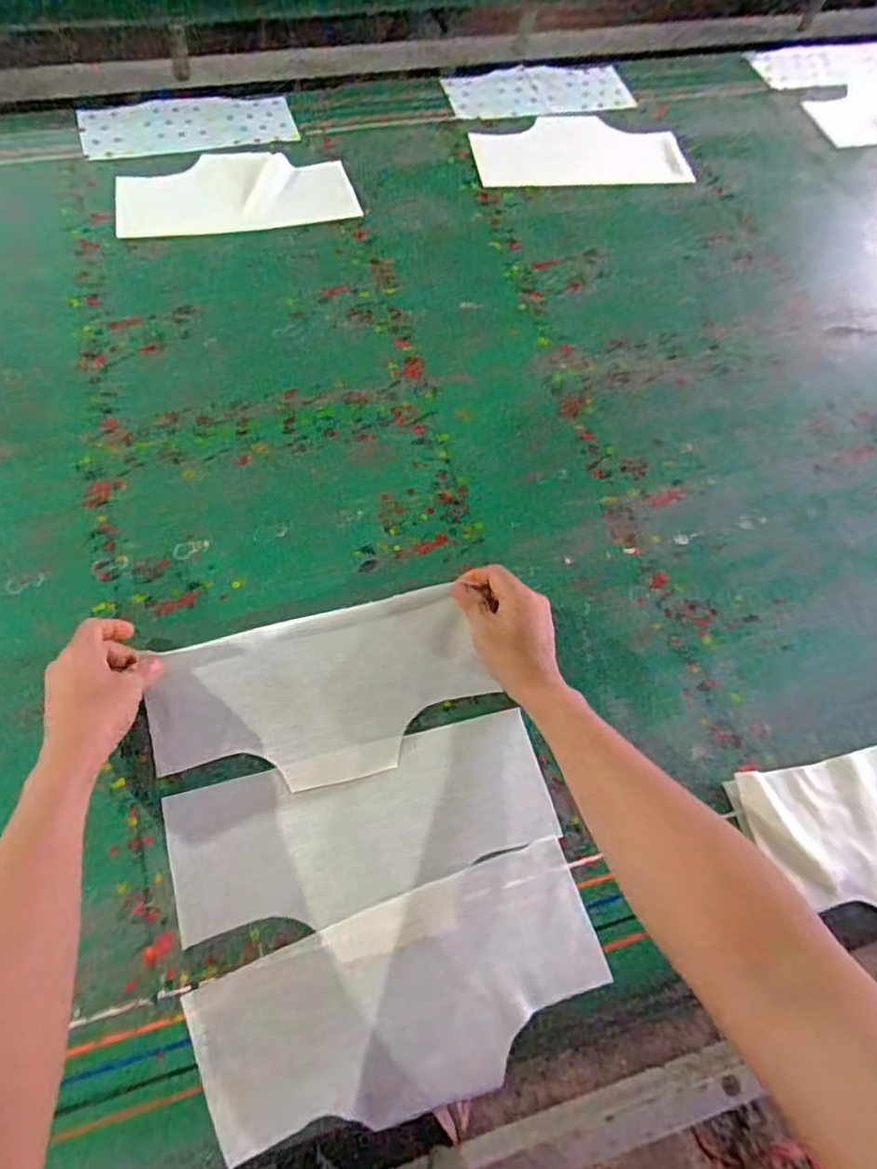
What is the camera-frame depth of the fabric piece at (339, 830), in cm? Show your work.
Edge pixels: (172, 881), (547, 786)
True span across the view ~ 31.9 cm
Apparent span = sqrt((547 - 172)**2 + (881 - 786)**2) = 387 px
Focal length ~ 640 px
Depth = focal length * true span / apparent span = 640 * 31.9 / 387 = 52.8 cm
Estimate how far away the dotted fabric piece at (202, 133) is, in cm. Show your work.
Edge pixels: (79, 136), (292, 114)
True span across the view ~ 30.1 cm
Apparent span = sqrt((292 - 79)**2 + (136 - 114)**2) = 214 px
Depth = focal length * true span / apparent span = 640 * 30.1 / 214 = 90.0 cm
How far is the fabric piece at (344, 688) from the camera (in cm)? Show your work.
Edge pixels: (152, 759), (493, 679)
True span across the view ~ 30.5 cm
Apparent span = sqrt((493 - 152)**2 + (759 - 679)**2) = 350 px
Depth = focal length * true span / apparent span = 640 * 30.5 / 350 = 55.8 cm
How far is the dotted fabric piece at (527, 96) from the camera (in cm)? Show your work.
Edge pixels: (446, 97), (625, 85)
True span across the view ~ 27.7 cm
Apparent span = sqrt((625 - 446)**2 + (97 - 85)**2) = 179 px
Depth = focal length * true span / apparent span = 640 * 27.7 / 179 = 99.0 cm
